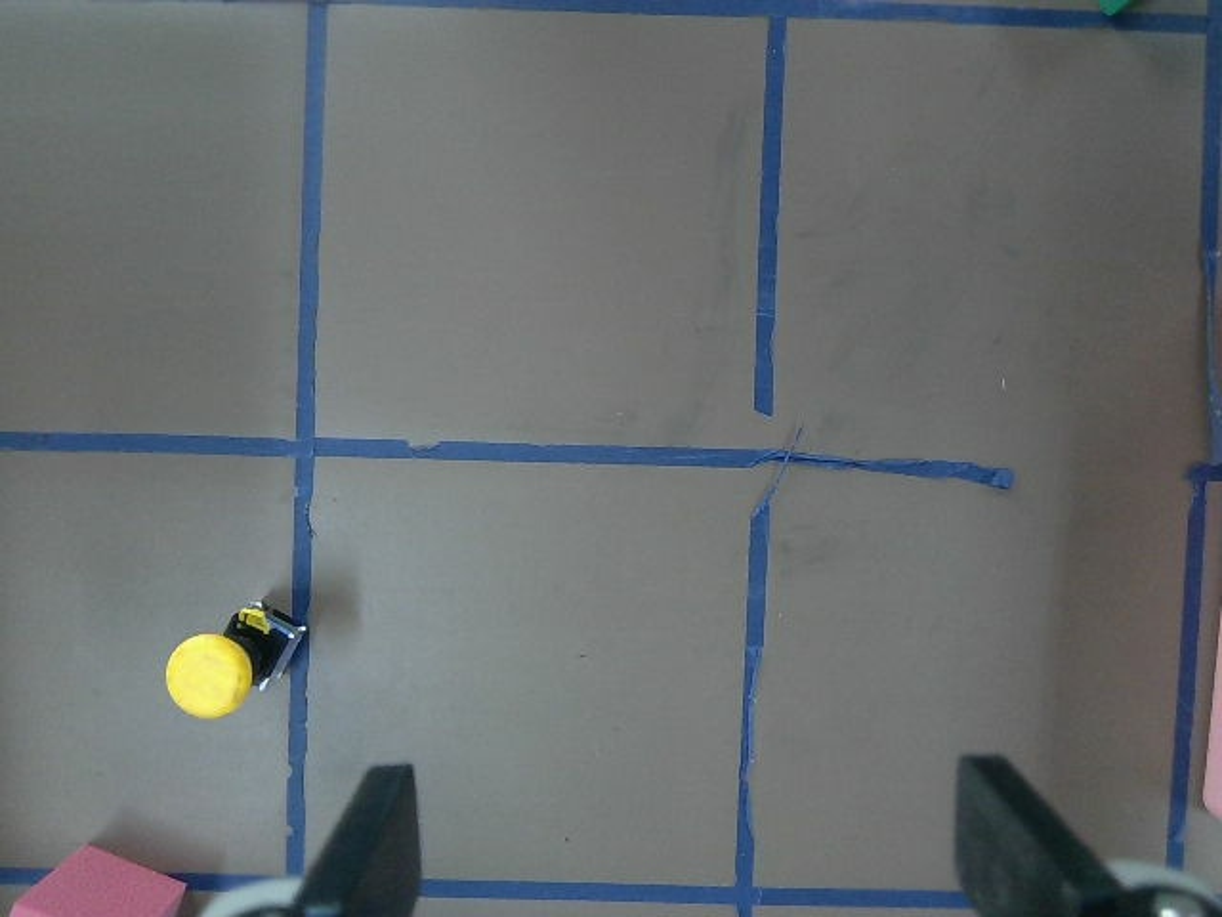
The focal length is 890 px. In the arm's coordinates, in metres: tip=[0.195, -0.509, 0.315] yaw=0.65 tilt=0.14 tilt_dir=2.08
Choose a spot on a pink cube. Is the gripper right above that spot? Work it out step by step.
Pink cube: at (96, 883)
Where the gripper would land: (632, 587)
Offset right in the image ≈ -0.271 m
Offset up in the image ≈ -0.138 m
Image right, in the arm's axes = (cos(yaw), sin(yaw)) = (cos(0.65), sin(0.65)) = (0.796, 0.605)
Image up, in the arm's axes = (-sin(yaw), cos(yaw)) = (-0.605, 0.796)
Move = offset right × image right + offset up × image up = -0.271 × (0.796, 0.605) + (-0.138) × (-0.605, 0.796) = (-0.132, -0.274) m
Goal = tip + move = (0.195, -0.509) + (-0.132, -0.274) = (0.063, -0.783) m
Length of the move = √((-0.132)² + (-0.274)²) = 0.304 m
Lined up (within 0.02 m)? 0.304 ≥ 0.02, so no
